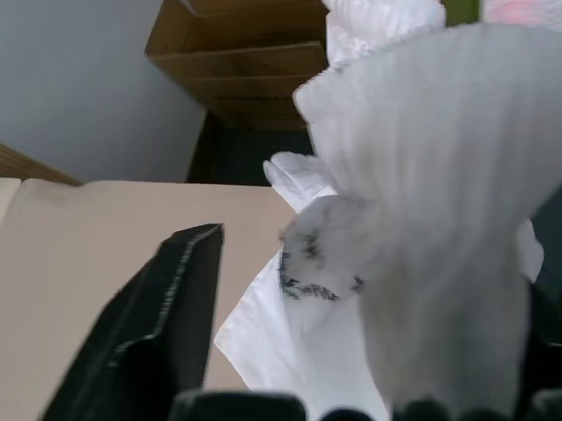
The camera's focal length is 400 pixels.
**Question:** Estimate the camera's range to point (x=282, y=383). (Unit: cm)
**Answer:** 26.5 cm

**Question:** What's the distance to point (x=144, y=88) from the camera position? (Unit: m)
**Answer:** 0.966 m

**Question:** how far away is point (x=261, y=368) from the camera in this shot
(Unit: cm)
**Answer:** 27.7 cm

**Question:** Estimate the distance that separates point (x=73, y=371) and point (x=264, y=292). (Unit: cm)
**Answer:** 23.2 cm

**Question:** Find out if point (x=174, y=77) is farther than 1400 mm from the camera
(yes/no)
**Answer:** no

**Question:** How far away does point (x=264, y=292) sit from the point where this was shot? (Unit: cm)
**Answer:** 29.1 cm

